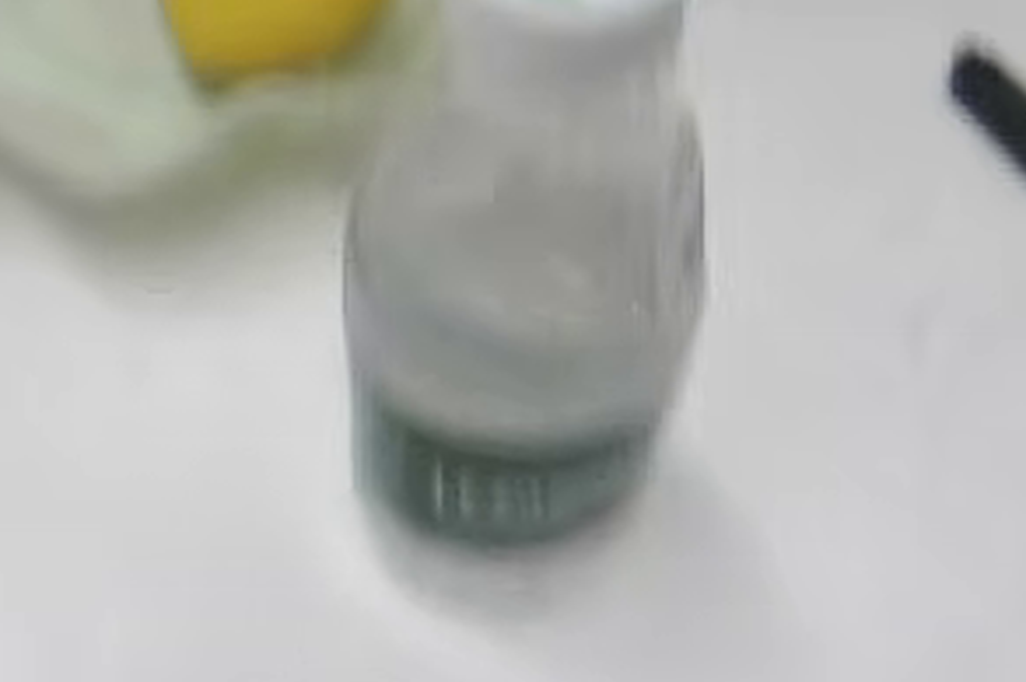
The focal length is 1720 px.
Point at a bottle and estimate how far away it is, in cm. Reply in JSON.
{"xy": [534, 264], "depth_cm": 24.8}
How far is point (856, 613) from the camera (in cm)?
34.9
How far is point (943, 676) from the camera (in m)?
0.343
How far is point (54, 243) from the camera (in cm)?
39.4
